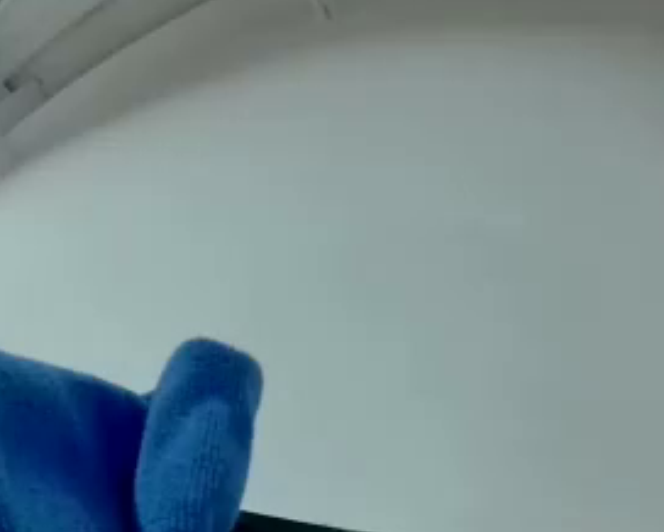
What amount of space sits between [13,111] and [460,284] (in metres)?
1.91

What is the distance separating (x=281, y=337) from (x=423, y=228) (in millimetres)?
98

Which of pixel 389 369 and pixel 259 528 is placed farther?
pixel 389 369

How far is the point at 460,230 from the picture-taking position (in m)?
0.21

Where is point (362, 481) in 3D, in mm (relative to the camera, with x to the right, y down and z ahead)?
(15, 73, 120)

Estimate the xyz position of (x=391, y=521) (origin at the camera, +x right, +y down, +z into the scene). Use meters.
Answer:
(0.026, 0.079, 0.108)

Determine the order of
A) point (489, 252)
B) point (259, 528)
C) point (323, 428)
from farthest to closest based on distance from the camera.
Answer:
point (489, 252) > point (323, 428) > point (259, 528)

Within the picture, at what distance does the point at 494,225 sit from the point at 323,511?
6.40 inches

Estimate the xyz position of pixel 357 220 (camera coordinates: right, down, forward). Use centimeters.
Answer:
(1.5, -2.7, 24.1)

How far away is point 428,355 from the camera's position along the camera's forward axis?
6.18 inches

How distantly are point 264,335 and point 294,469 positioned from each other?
0.250 ft

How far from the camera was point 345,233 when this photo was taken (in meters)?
0.23

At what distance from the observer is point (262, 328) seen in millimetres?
192

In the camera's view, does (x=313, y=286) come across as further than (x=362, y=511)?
Yes

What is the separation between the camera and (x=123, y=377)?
7.43 inches

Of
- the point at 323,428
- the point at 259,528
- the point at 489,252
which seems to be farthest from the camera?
the point at 489,252

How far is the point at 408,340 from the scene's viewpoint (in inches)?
6.49

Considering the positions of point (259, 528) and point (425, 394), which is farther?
point (425, 394)

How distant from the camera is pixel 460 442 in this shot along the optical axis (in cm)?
12.6

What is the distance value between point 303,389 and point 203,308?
3.66 inches

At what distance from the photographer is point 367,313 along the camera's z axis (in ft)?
0.60

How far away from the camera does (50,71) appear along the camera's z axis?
1.33 meters

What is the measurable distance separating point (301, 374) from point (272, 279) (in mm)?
72
